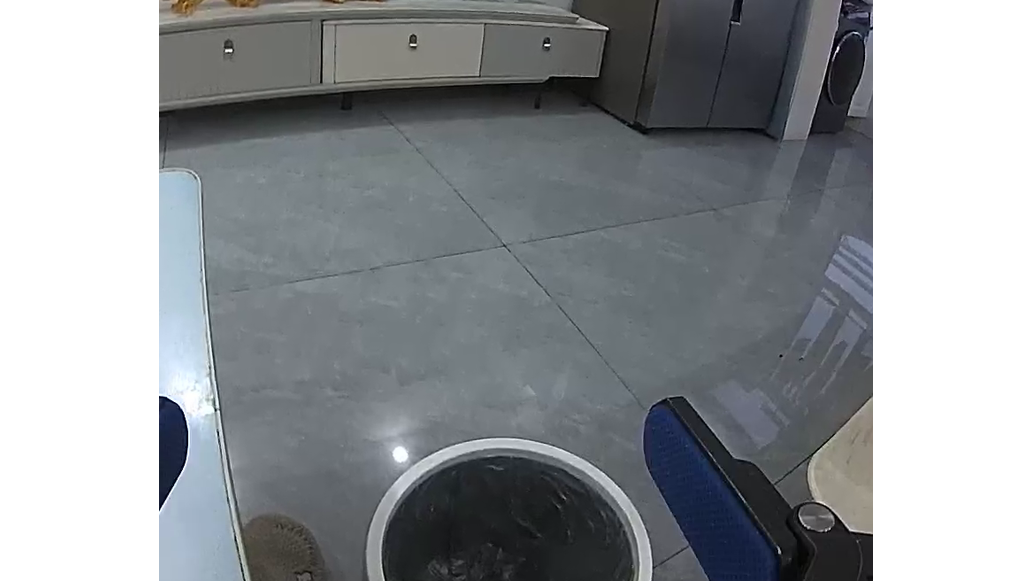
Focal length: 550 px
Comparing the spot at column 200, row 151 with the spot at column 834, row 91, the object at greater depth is the spot at column 834, row 91.
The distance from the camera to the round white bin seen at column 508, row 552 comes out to 0.59 metres.
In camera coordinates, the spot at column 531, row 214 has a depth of 1.48 metres.
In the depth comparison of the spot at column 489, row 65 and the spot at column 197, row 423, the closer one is the spot at column 197, row 423.
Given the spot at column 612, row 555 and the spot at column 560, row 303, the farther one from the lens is the spot at column 560, row 303.
